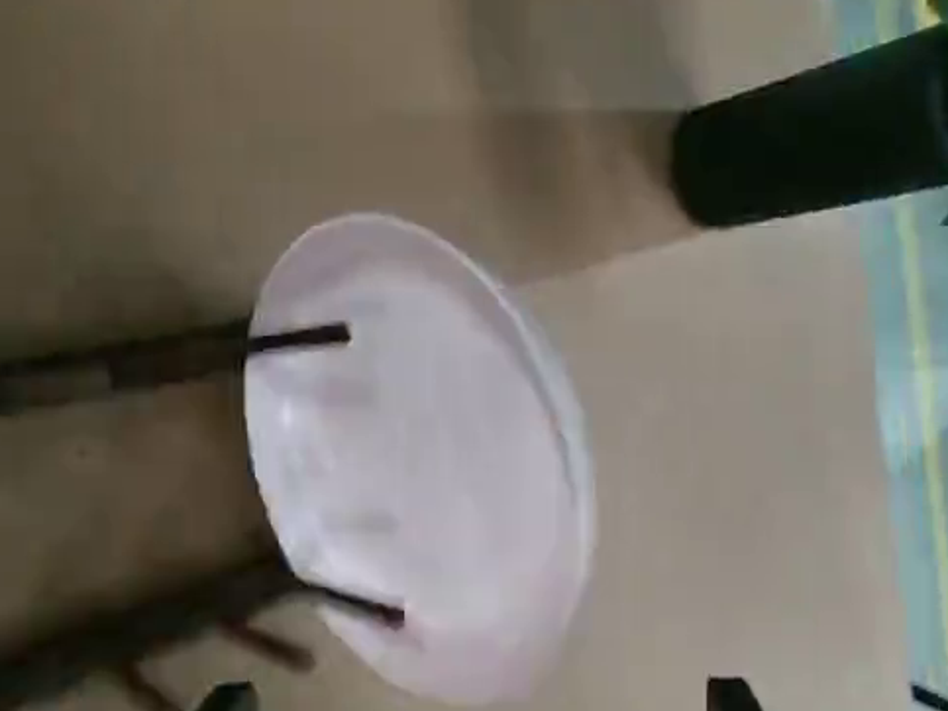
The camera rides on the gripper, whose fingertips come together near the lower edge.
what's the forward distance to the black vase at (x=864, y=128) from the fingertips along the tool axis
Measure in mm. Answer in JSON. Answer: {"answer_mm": 336}
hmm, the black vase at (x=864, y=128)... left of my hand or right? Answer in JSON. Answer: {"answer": "right"}
